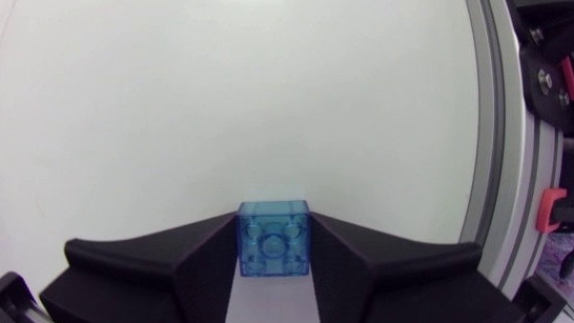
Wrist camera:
**What depth would a depth sensor at the camera report for the translucent blue duplo brick at column 273, row 238?**
I'd say 9.8 cm.

**How far away from the viewer does pixel column 311, row 115 sit?**
Close to 11.0 cm.

**Which one is more in the foreground, pixel column 354, row 229 or pixel column 300, row 96?**
It's pixel column 354, row 229.

**Let me check the distance from the translucent blue duplo brick at column 273, row 238 to pixel column 472, row 166.**
My estimate is 12.6 cm.

**From this vantage point, how far off is pixel column 102, row 229?**
Looks like 11.4 cm.

